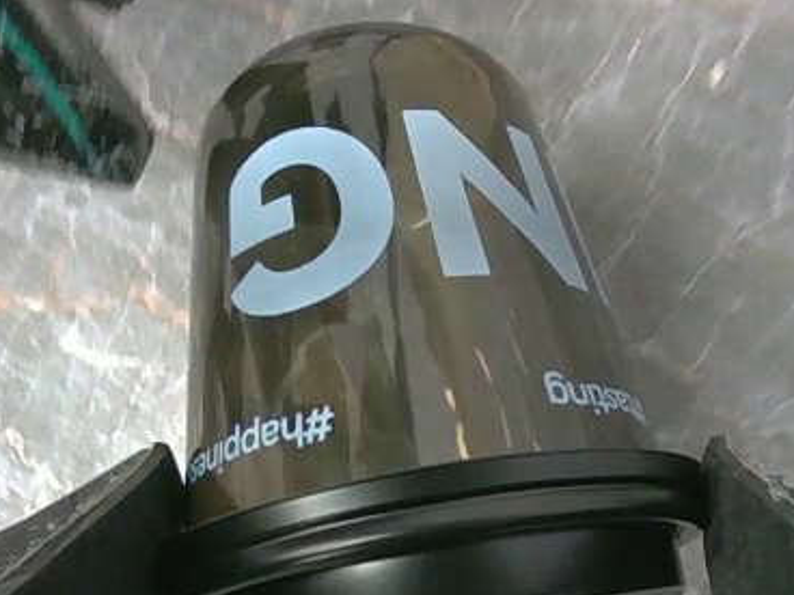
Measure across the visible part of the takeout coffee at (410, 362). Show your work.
Physical size ≈ 6.7 cm
Edge pixels: (191, 341), (629, 383)
Size in pixels = sqrt((629 - 191)^2 + (383 - 341)^2) = 440 px
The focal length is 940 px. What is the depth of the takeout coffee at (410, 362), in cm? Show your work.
Depth = focal length * physical size / size in pixels = 940 * 6.7 / 440 = 14.3 cm
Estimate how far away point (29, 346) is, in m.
0.254
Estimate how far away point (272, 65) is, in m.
0.160
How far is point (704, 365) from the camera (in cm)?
22.1
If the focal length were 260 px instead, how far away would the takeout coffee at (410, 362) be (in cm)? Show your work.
Depth = focal length * physical size / size in pixels = 260 * 6.7 / 440 = 4.0 cm
